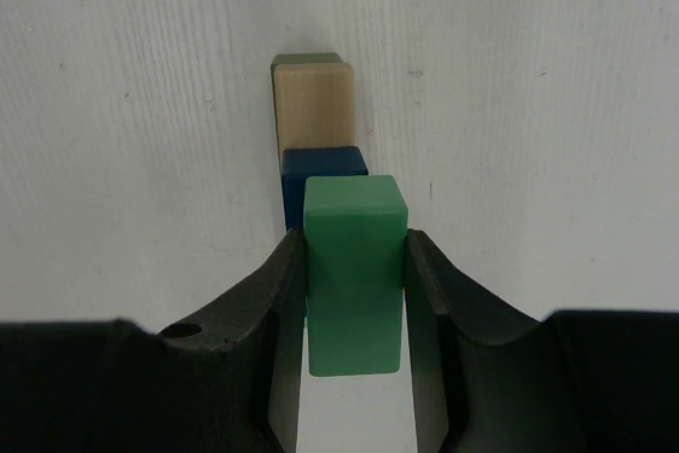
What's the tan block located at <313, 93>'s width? 29 mm.
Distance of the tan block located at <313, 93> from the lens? 177 mm.
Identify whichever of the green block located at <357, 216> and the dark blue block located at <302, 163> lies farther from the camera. The dark blue block.
